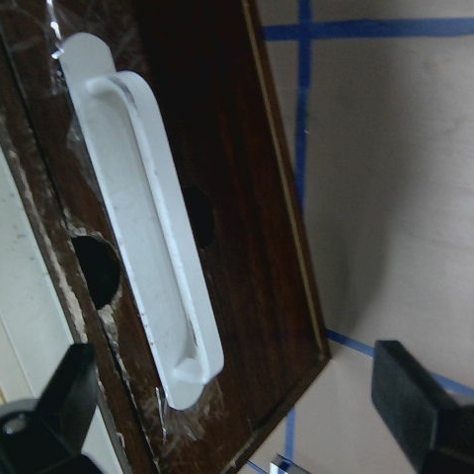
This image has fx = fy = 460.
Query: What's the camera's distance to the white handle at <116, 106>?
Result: 0.222 m.
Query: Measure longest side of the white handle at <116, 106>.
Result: 0.186 m.
